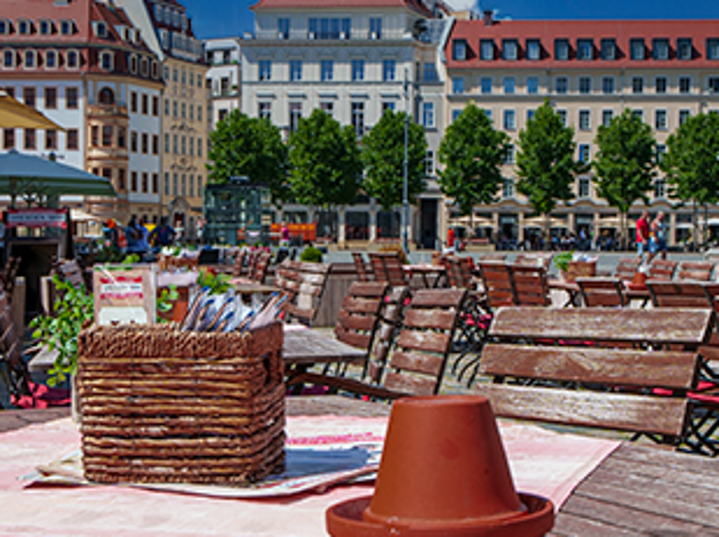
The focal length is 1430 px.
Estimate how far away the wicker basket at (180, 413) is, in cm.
207.4
